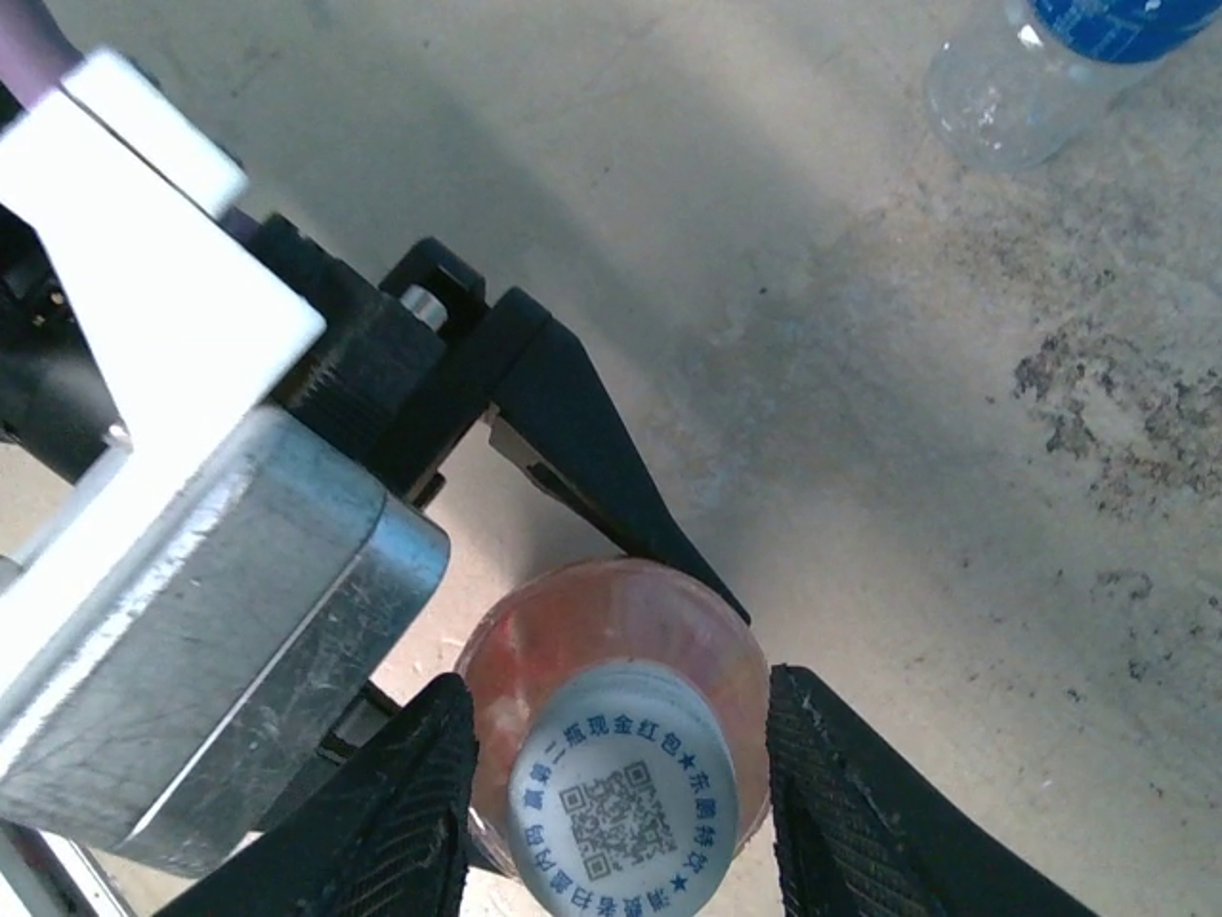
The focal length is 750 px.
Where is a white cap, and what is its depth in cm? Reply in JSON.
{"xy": [621, 782], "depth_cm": 9.1}
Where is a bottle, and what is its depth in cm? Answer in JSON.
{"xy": [1028, 71], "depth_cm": 25.6}
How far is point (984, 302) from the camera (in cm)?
30.0
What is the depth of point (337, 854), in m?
0.055
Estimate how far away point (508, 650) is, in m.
0.132
